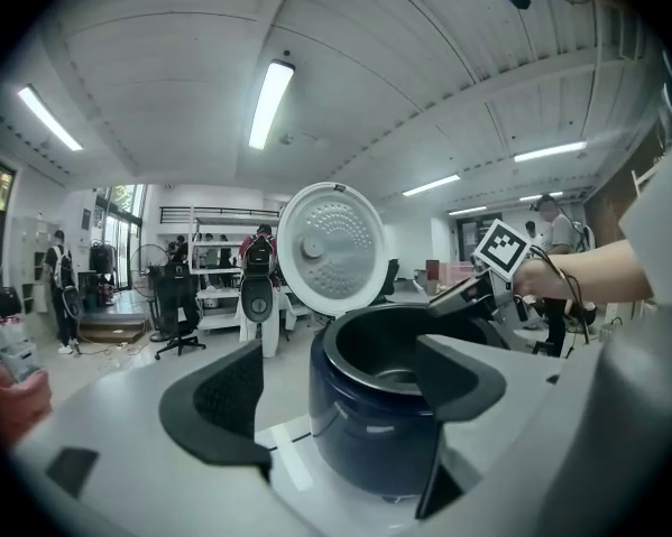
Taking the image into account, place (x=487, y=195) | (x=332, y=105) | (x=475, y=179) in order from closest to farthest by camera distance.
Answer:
(x=332, y=105)
(x=475, y=179)
(x=487, y=195)

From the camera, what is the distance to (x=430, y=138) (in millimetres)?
1955

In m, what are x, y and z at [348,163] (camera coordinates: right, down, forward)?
(0.223, -1.967, 2.815)

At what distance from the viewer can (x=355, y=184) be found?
3726 millimetres

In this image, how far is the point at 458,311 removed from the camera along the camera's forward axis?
25.1cm

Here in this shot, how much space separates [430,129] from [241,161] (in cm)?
307.0

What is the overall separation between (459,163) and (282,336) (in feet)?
14.580

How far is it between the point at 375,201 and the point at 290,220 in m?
5.003

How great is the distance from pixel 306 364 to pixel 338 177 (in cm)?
328.2

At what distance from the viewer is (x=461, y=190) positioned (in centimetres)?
368.8

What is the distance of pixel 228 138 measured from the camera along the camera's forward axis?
1734 millimetres

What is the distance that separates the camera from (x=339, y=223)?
34.5cm

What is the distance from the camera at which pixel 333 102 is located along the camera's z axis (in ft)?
4.724

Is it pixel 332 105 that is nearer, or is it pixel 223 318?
pixel 332 105

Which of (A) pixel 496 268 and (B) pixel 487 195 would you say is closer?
(A) pixel 496 268

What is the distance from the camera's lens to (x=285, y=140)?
1.650 metres

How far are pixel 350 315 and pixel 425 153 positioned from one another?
3.299 m

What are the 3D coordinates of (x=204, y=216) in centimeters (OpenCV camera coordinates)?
(-208.5, -79.2, 223.0)

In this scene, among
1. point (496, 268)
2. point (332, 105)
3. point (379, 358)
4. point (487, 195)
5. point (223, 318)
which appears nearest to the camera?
point (496, 268)

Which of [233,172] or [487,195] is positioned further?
[487,195]

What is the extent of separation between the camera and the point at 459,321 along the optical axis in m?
0.250

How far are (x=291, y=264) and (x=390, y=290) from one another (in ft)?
12.546

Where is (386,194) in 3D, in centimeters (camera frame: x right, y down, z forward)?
(140.3, -205.9, 433.4)
